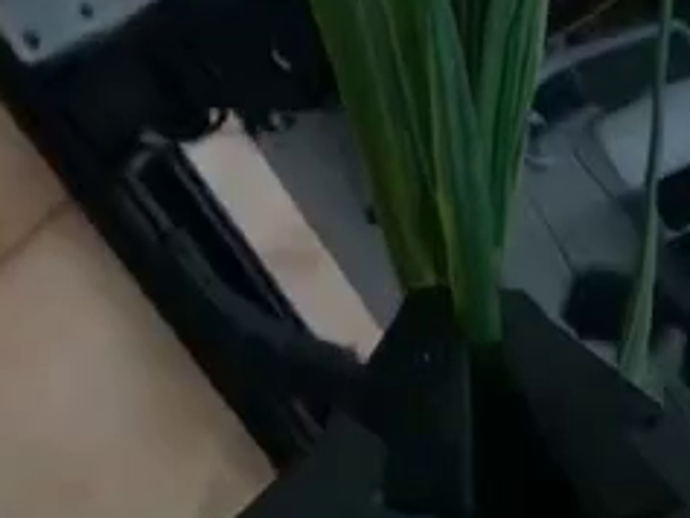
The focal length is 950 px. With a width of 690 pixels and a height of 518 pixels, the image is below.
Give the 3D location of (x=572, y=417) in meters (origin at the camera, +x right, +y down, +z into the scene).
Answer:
(0.018, 0.012, 0.074)

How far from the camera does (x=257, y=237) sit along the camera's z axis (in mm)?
561

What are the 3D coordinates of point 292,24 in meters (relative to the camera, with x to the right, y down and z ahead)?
(-0.021, -0.095, 0.377)

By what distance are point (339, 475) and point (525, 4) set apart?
0.188 ft

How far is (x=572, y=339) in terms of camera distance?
3.58 inches

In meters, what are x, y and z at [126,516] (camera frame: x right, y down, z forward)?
(-0.085, 0.101, 0.387)

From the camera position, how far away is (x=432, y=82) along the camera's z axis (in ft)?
0.33

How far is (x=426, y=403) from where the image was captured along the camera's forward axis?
77mm

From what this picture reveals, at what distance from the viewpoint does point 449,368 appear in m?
0.08

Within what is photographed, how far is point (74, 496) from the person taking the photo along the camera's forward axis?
1.205 ft

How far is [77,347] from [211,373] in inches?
3.32

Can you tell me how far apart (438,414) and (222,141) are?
0.51 m

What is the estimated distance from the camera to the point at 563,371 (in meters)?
0.08

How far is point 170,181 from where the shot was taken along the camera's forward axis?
47.7 cm

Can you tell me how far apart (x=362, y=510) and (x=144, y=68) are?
1.220 ft

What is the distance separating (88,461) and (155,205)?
0.13 meters

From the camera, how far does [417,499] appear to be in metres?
0.06
